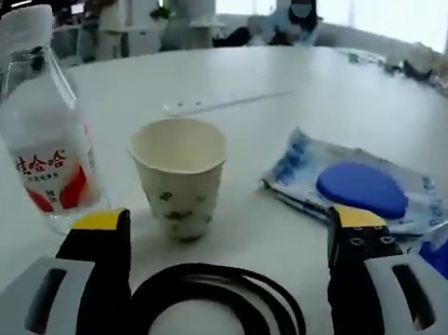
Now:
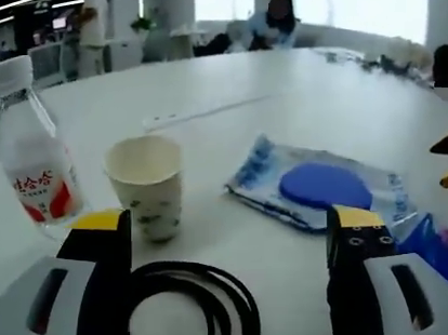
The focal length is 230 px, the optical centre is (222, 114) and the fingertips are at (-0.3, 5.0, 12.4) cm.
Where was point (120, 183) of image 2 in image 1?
[152, 171]
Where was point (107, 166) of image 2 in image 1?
[134, 151]
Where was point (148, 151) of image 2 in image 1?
[180, 137]
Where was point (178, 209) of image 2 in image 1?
[212, 204]
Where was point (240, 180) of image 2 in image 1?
[277, 174]
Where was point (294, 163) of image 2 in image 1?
[331, 160]
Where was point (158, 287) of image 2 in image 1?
[186, 294]
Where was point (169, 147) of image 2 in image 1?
[209, 133]
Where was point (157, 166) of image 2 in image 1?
[193, 154]
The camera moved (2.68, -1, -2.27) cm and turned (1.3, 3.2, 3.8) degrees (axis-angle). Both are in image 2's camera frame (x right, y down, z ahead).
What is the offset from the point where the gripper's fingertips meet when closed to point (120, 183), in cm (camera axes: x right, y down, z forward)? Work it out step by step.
In image 1: (152, 171)
Lens distortion: too large to triangulate
Estimated depth ≈ 14.8 cm
Right of the camera ≈ -7.3 cm
Down from the camera ≈ 5.0 cm
From the fingertips = (right, down, depth) − fingertips = (-7.3, 5.0, 14.8) − (-0.3, 5.0, 12.4) = (-7.0, 0.0, 2.4) cm
If I closed now, would that point be between the fingertips? no
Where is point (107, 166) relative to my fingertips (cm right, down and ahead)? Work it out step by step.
In image 1: (134, 151)
Lens distortion: too large to triangulate
Estimated depth ≈ 16.7 cm
Right of the camera ≈ -9.3 cm
Down from the camera ≈ 4.3 cm
From the fingertips = (right, down, depth) − fingertips = (-9.3, 4.3, 16.7) − (-0.3, 5.0, 12.4) = (-9.0, -0.7, 4.3) cm
If I closed now, would that point be between the fingertips? no
